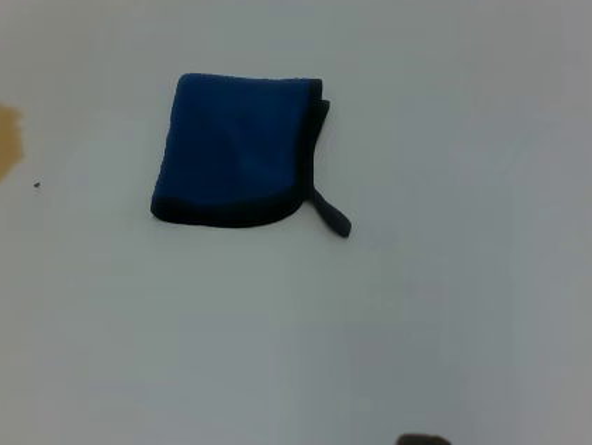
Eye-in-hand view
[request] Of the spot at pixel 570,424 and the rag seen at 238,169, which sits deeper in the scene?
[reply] the rag seen at 238,169
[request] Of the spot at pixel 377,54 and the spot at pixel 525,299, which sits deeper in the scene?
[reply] the spot at pixel 377,54
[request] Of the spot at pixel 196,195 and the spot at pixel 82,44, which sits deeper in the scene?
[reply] the spot at pixel 82,44
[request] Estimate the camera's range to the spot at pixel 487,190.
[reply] 58.1 centimeters
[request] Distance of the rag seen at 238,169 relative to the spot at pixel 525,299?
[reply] 20.4 centimeters
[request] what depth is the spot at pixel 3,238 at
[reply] 56.0 centimeters
